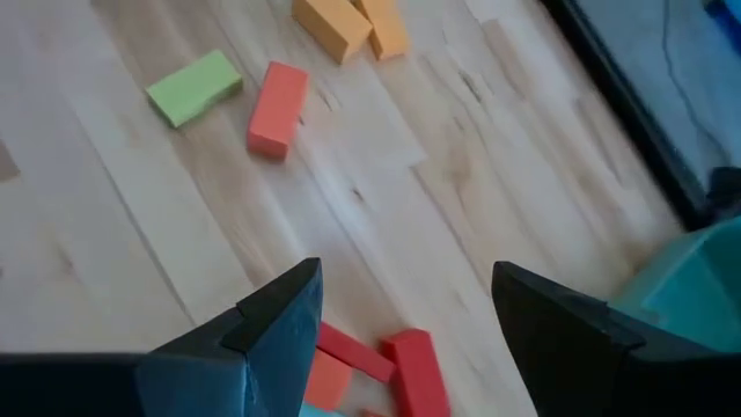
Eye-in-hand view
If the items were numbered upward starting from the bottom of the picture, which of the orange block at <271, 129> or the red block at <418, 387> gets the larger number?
the orange block
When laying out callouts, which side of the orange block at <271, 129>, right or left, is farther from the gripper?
left
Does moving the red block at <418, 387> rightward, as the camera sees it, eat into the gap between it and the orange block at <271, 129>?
no
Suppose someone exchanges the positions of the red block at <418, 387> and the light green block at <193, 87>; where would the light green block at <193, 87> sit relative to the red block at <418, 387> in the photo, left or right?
right
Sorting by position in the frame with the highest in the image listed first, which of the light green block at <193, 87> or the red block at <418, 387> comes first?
the light green block
